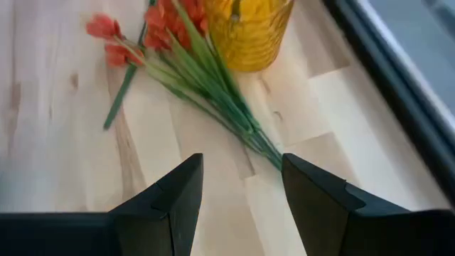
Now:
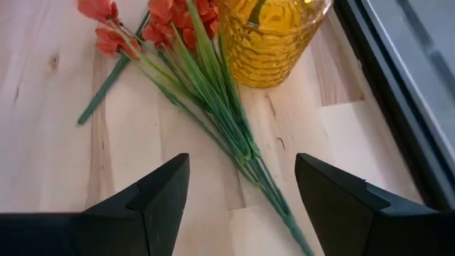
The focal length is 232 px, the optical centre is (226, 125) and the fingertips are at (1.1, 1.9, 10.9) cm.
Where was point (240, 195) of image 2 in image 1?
[250, 165]
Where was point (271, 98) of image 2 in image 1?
[263, 78]
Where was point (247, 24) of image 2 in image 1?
[231, 18]
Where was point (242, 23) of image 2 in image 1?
[226, 18]
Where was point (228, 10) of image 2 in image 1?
[211, 10]
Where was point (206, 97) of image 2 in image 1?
[207, 87]
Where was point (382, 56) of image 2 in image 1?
[362, 27]
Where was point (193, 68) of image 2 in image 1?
[192, 65]
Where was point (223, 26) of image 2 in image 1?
[210, 24]
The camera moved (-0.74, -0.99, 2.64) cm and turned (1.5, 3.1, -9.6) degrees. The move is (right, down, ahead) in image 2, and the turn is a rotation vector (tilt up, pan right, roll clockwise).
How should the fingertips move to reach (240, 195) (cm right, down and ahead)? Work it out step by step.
Match in image 1: (250, 165)
Lens distortion: small
Corrected for the turn = (250, 165) rotated by (-1.5, -3.1, 9.6) degrees = (230, 174)
Disparity in y = 174 - 195 = -21 px
Pixels from centre = 174 - 125 = 49 px
Depth = (focal length * move down - pixels from centre * move ahead) / disparity = (232 * (-0.99) - 49 * 2.64) / (-21) = (-229.68 - 129.36) / (-21) = -359.04 / (-21) = 17.1 cm
Right of the camera = (x - centre x) * depth / focal length = (240 - 226) * 17.1 / 232 = 1.0 cm
Down from the camera = (y - centre y) * depth / focal length = (195 - 125) * 17.1 / 232 = 5.2 cm
From the fingertips = (right, down, depth) - fingertips = (1.0, 5.2, 17.1) - (1.1, 1.9, 10.9) = (-0.1, 3.3, 6.2) cm
If I closed now, would that point be between the fingertips? no
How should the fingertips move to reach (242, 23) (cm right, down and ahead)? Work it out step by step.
Match in image 1: (226, 18)
Lens distortion: small, but the shift is too small to rely on once the turn is undone
Depth by eye ≈ 13.9 cm
Right of the camera = (x - centre x) * depth / focal length = (242 - 226) * 13.9 / 232 = 1.0 cm
Down from the camera = (y - centre y) * depth / focal length = (23 - 125) * 13.9 / 232 = -6.1 cm
From the fingertips = (right, down, depth) - fingertips = (1.0, -6.1, 13.9) - (1.1, 1.9, 10.9) = (-0.1, -8.0, 3.0) cm
If I closed now, would that point be between the fingertips? no
